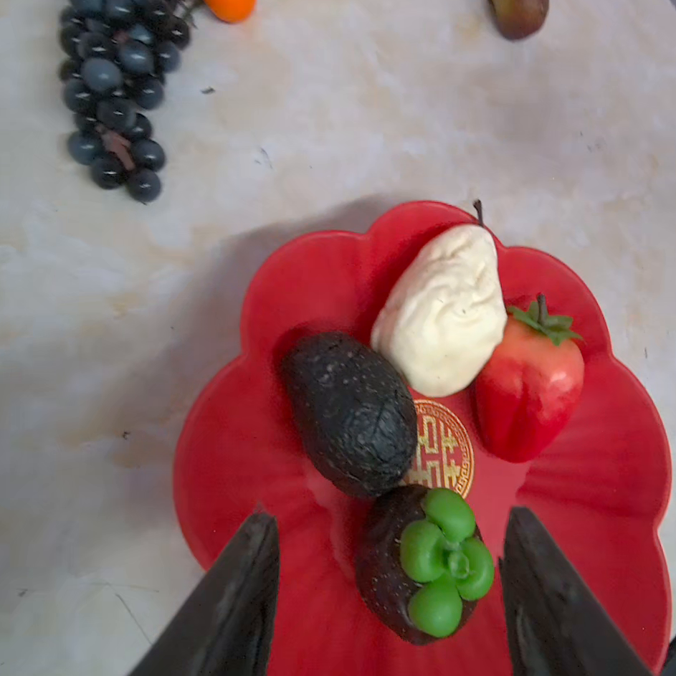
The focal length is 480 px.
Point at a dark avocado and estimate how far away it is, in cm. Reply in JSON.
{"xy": [350, 414], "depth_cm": 21.7}
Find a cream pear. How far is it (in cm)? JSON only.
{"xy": [441, 311], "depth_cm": 24.1}
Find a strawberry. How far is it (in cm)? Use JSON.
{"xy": [530, 393], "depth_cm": 25.7}
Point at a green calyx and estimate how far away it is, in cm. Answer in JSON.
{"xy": [422, 572], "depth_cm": 19.6}
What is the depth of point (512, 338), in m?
0.265
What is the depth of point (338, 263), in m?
0.261
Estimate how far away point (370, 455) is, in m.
0.216
